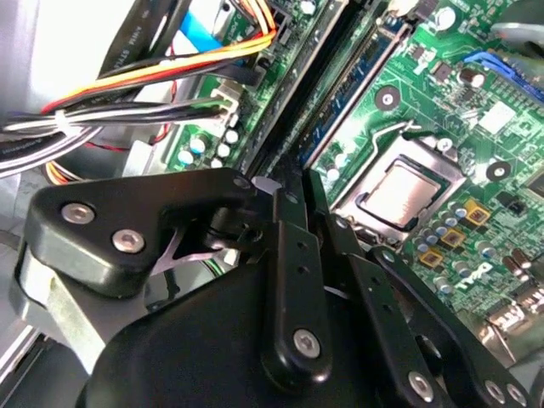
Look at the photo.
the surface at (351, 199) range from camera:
187 millimeters
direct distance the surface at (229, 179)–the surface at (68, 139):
66 millimeters
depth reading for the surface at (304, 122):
165 millimeters
